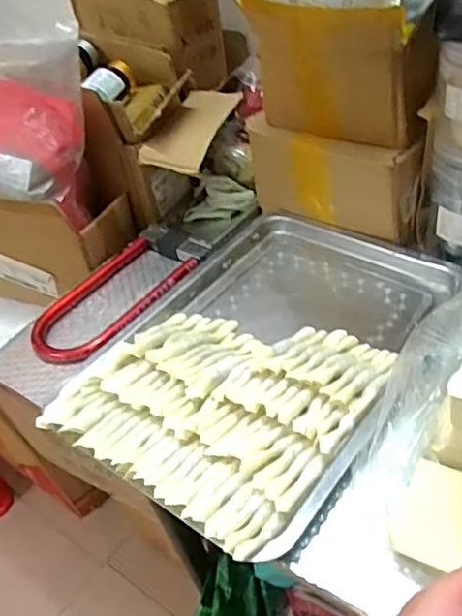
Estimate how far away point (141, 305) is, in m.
0.700
